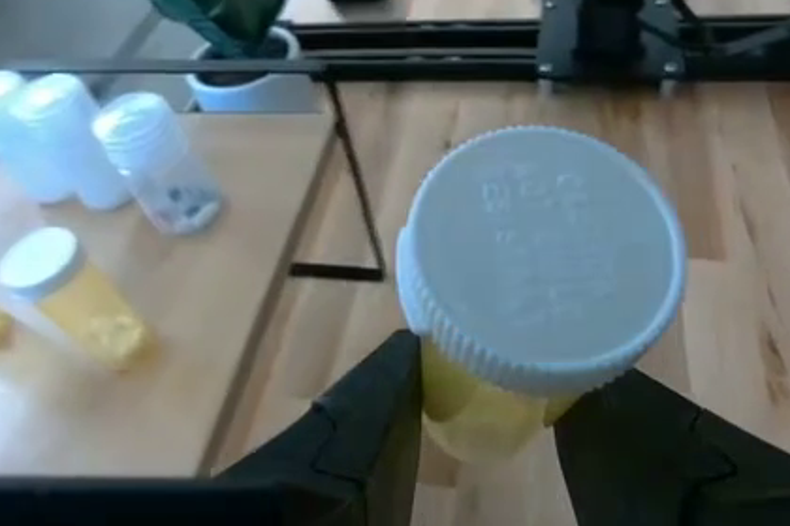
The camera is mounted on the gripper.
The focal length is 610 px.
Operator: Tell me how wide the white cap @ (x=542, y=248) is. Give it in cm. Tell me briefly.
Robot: Something like 2.9 cm.
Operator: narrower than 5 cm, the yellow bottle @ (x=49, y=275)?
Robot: yes
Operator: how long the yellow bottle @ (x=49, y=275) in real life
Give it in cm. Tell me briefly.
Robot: It measures roughly 6.2 cm.
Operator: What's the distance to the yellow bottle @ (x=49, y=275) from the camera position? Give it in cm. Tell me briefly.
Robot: Approximately 21.3 cm.
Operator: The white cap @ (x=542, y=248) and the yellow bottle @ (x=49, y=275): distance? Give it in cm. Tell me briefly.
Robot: Looks like 21.1 cm.
